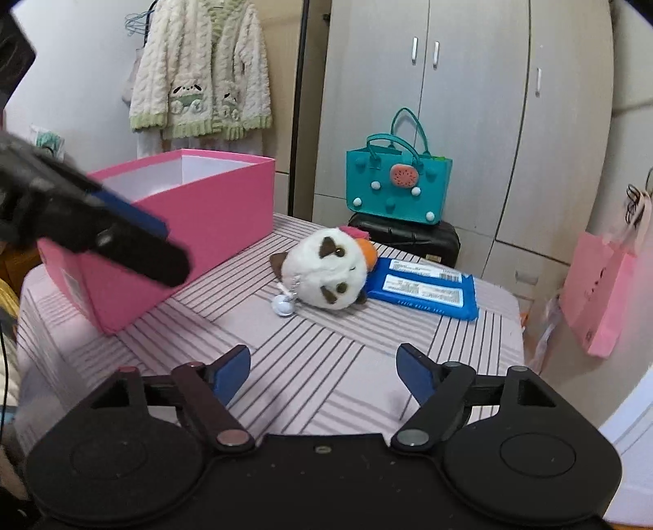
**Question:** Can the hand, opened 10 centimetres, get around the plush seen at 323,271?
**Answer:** Yes

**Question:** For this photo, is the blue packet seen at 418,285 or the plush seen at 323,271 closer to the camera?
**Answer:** The plush

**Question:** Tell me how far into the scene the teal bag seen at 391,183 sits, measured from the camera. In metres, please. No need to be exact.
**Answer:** 0.87 metres

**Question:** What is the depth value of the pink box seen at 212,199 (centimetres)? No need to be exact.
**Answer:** 31 centimetres

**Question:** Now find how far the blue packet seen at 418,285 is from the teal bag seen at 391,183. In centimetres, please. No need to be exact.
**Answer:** 62 centimetres

